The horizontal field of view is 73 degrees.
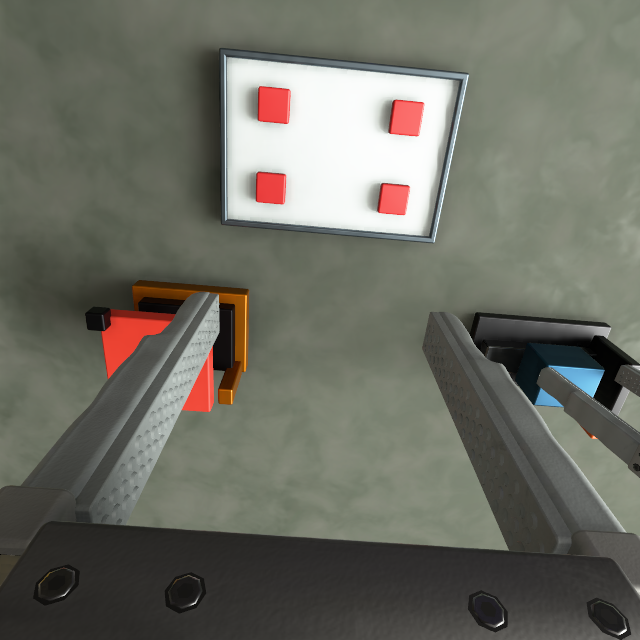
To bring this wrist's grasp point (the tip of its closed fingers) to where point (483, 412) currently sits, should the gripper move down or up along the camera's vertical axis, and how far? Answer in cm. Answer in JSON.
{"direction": "down", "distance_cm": 2.3}

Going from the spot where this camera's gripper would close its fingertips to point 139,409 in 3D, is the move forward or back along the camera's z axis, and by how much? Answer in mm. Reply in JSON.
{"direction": "back", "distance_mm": 71}

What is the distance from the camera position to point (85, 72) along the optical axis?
353 millimetres

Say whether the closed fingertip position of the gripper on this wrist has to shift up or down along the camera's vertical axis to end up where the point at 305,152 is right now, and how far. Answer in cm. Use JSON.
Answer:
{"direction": "up", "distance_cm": 14.6}

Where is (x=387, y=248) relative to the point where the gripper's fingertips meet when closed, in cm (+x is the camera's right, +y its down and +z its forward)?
(6.4, -7.0, 24.8)

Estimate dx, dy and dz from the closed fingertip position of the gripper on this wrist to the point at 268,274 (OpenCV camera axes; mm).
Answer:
(-53, -46, 260)

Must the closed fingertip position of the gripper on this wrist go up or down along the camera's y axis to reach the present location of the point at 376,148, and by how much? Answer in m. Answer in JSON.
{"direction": "up", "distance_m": 0.149}

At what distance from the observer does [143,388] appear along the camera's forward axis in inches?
4.07

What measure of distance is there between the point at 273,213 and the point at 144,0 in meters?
0.188

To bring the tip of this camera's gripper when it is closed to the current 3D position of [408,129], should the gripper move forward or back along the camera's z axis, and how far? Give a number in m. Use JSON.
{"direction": "forward", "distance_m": 0.188}

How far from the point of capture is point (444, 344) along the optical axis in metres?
0.145

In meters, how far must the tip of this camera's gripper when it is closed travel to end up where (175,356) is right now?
0.065

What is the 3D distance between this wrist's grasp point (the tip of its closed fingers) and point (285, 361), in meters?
0.308

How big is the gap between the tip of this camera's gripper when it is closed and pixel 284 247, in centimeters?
26.0

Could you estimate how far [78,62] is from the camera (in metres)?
0.350

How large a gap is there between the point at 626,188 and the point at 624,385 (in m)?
0.180

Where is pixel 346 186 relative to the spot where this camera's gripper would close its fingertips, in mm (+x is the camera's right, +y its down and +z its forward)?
(23, -121, 216)

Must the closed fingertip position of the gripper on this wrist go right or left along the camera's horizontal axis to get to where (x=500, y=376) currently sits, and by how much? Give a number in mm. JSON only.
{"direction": "right", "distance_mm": 51}

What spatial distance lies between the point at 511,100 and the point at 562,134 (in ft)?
0.184

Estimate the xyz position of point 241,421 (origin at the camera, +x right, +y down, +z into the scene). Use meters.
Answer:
(-0.093, 0.120, 0.506)
